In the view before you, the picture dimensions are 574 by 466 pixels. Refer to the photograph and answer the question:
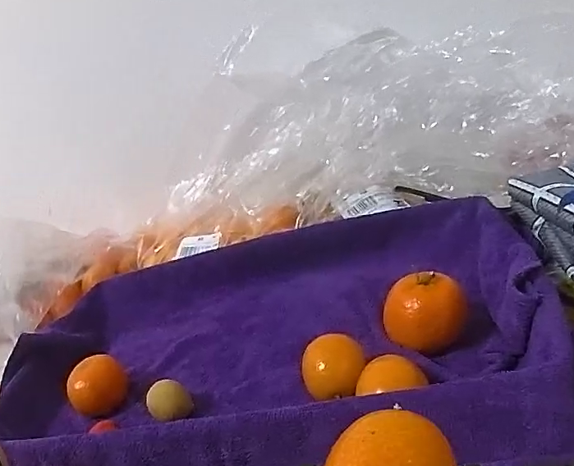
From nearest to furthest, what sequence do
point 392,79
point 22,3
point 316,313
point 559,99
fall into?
point 316,313 → point 559,99 → point 392,79 → point 22,3

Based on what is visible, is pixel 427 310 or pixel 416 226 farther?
pixel 416 226

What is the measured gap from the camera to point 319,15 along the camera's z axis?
469mm

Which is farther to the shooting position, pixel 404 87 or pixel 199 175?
pixel 199 175

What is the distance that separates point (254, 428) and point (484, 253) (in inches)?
6.93

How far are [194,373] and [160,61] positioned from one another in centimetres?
35.4

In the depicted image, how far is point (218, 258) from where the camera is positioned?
0.40 m

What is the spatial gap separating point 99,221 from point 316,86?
0.971 ft

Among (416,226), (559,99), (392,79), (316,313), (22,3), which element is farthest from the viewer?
(22,3)

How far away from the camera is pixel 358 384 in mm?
208

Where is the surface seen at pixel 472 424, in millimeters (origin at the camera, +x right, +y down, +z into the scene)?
(65, 67, 161)

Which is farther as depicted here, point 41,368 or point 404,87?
point 404,87

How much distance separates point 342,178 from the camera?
1.408ft

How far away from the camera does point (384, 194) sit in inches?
15.68

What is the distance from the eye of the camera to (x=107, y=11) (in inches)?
19.78

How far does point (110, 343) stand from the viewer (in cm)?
38.2

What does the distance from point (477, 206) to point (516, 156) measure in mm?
94

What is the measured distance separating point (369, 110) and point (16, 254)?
34.2cm

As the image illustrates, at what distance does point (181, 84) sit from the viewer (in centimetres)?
51.6

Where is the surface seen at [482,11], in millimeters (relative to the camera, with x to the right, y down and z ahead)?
(174, -226, 436)

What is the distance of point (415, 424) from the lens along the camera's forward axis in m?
0.10

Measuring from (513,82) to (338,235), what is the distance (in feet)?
0.71

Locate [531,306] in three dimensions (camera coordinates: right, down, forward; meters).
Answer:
(0.105, 0.029, 0.198)
